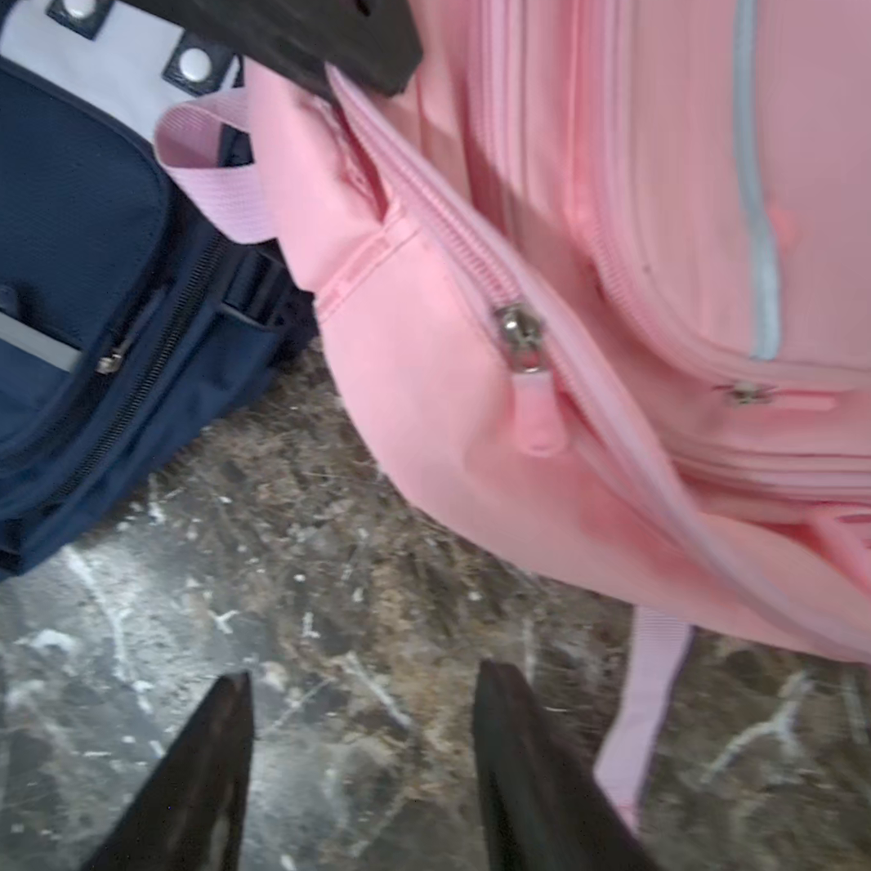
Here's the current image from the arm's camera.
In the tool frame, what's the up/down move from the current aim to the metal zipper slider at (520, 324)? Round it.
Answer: 0.04 m up
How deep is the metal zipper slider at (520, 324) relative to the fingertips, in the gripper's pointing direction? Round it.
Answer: 0.06 m
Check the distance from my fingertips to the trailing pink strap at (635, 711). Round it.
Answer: 0.23 m
